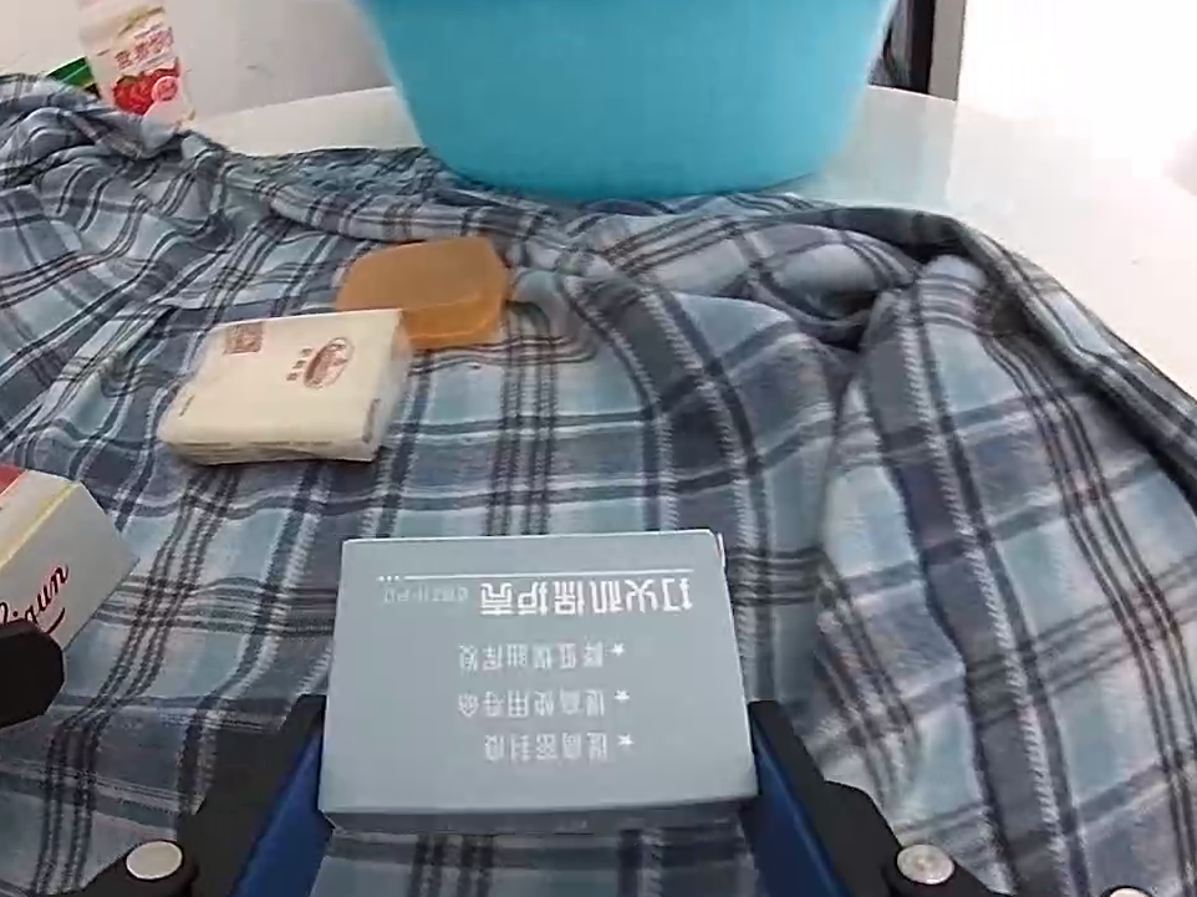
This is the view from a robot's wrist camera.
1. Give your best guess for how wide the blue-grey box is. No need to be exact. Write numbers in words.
sixty-one millimetres
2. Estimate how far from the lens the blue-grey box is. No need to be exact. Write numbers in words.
one hundred ten millimetres
